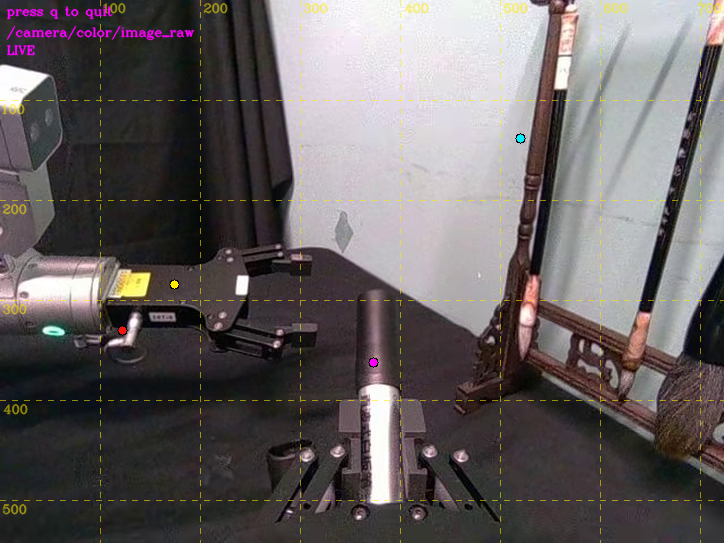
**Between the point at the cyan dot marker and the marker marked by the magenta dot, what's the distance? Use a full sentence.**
The vector from the point at the cyan dot marker to the marker marked by the magenta dot has a length of 34.8 cm.

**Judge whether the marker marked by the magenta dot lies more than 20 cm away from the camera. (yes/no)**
No

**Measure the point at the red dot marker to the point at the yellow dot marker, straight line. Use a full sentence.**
The straight-line distance between the point at the red dot marker and the point at the yellow dot marker is 5.6 cm.

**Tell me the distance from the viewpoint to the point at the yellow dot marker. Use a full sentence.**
Seen from the camera, the point at the yellow dot marker lies at a depth of 32.6 cm.

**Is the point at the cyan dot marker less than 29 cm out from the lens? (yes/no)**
No

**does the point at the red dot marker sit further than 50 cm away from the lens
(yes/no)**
No

